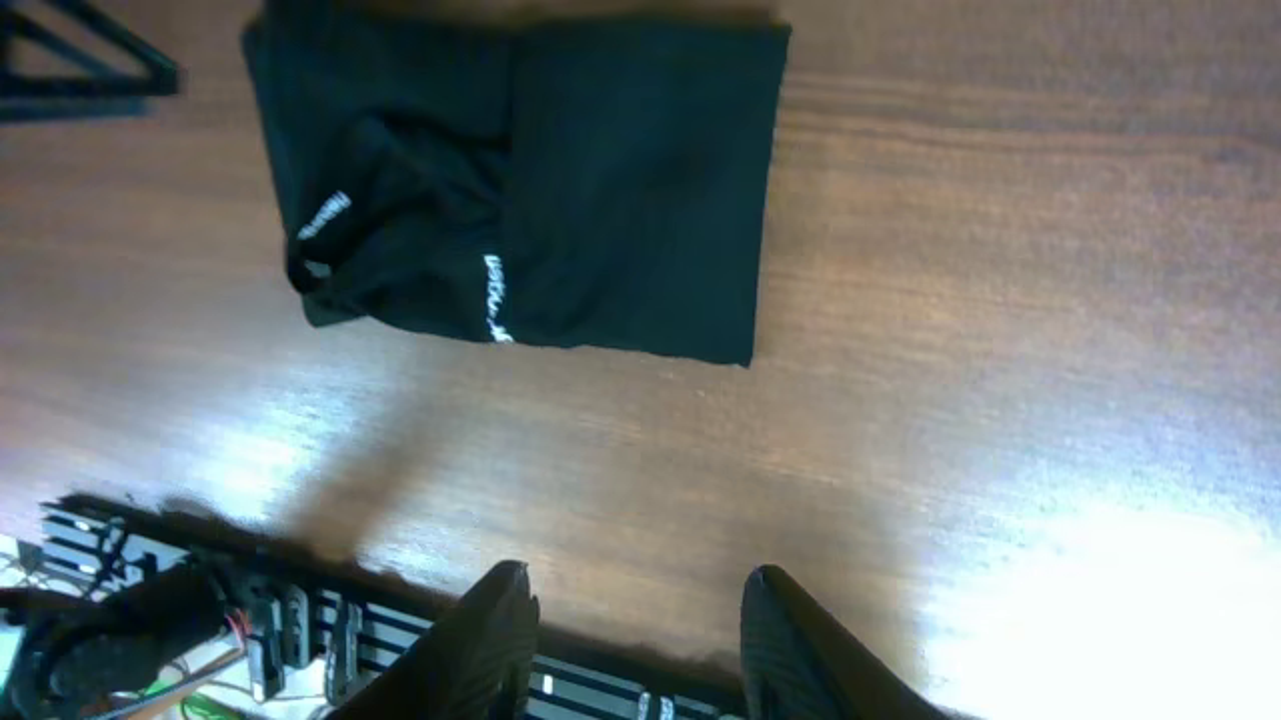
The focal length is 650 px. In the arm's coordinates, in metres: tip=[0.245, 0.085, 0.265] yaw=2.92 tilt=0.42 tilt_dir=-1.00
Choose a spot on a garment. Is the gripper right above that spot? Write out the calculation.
Garment: pixel (523, 169)
Going straight down, the gripper lands at: (793, 357)
Gap right in the image: about -0.137 m
Gap up in the image: about 0.100 m
Image right, in the arm's axes = (cos(yaw), sin(yaw)) = (cos(2.92), sin(2.92)) = (-0.976, 0.220)
Image up, in the arm's axes = (-sin(yaw), cos(yaw)) = (-0.220, -0.976)
Move = gap right * image right + gap up * image up = -0.137 * (-0.976, 0.220) + 0.100 * (-0.220, -0.976) = (0.112, -0.128) m
New position = tip + move = (0.245, 0.085) + (0.112, -0.128) = (0.357, -0.043) m
Length of the move = sqrt(0.112^2 + (-0.128)^2) = 0.170 m
Lined up (within 0.02 m)? 0.170 >= 0.02, so no
